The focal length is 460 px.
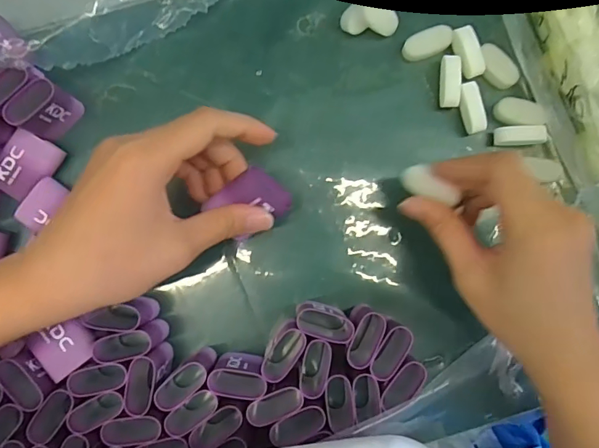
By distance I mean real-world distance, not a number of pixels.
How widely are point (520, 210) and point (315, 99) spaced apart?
0.521 feet

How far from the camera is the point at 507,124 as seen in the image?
311 millimetres

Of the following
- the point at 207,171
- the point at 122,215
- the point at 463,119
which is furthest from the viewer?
the point at 463,119

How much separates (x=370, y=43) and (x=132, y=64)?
6.52 inches

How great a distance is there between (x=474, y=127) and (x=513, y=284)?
0.418 ft

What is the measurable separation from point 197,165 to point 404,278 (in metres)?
0.160

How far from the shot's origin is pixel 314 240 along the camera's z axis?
324 mm

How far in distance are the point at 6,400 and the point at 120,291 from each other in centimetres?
12.1

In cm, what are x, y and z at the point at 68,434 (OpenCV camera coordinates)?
(-13.4, 12.3, 26.5)

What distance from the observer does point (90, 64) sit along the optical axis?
297 mm

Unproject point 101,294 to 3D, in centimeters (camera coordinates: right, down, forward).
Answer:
(-9.1, 3.3, 21.1)

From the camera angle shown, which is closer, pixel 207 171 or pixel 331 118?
pixel 207 171

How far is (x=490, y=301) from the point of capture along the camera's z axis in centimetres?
23.4

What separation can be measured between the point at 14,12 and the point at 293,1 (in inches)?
7.53

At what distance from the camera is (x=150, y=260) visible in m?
0.215

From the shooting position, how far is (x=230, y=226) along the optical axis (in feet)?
0.805

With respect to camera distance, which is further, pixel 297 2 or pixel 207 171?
pixel 297 2

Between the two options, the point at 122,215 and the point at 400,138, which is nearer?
the point at 122,215

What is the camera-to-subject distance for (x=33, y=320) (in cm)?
20.4

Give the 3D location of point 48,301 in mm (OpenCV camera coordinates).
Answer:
(-112, 35, 204)

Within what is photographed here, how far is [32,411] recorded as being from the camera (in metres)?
0.265

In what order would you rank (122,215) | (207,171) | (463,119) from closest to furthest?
(122,215), (207,171), (463,119)

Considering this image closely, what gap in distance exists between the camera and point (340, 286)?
1.066 feet
